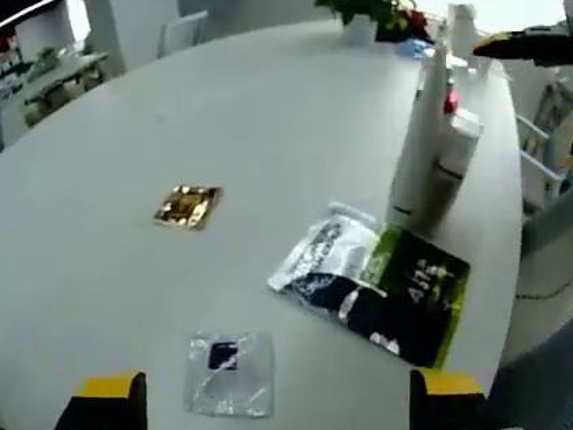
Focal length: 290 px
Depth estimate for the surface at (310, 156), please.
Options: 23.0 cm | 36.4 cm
36.4 cm
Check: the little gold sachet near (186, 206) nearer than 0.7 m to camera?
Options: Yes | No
Yes
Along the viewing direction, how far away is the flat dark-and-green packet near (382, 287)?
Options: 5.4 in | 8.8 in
8.8 in
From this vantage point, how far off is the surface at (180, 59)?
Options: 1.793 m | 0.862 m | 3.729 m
0.862 m
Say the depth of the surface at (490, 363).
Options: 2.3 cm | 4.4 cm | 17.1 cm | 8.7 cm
17.1 cm
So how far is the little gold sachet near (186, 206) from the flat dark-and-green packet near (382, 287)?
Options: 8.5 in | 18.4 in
8.5 in
